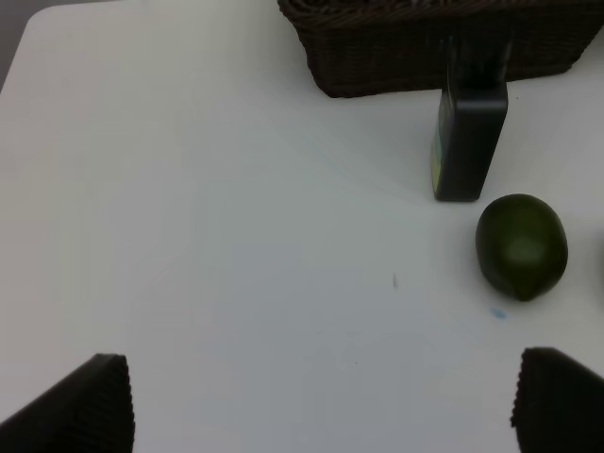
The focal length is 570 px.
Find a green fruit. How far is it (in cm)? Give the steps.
Position in the image: (521, 238)
Endpoints: (509, 195), (534, 298)
Apparent span = √((534 − 509)² + (298 − 195)²) = 106 px
True span ≈ 7.3 cm
Depth = focal length × true span ÷ apparent span = 570 × 7.3 ÷ 106 = 39.3 cm
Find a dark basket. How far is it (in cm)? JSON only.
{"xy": [368, 46], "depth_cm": 46.0}
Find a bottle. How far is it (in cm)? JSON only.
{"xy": [473, 110], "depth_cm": 36.8}
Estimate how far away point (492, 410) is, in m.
0.354
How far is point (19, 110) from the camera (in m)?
0.522
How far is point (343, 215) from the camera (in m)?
0.443
